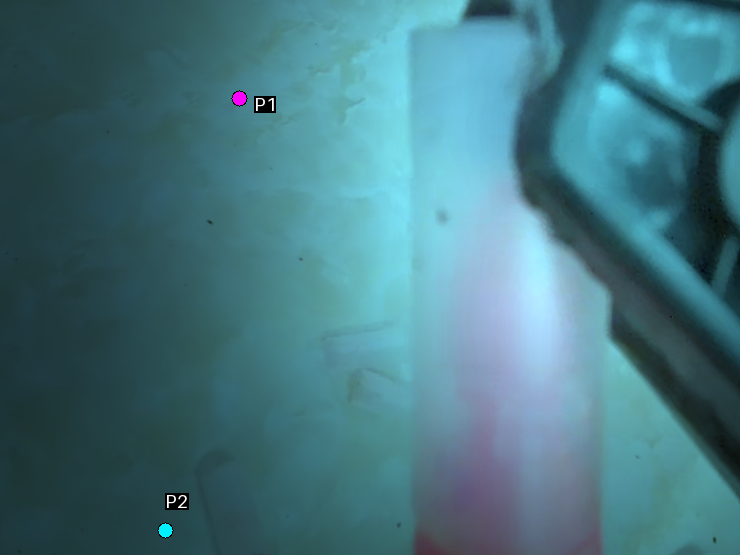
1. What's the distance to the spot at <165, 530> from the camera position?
29.9 cm
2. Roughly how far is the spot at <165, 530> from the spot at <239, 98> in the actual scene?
20.7 cm
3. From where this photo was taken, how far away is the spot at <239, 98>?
40.9 cm
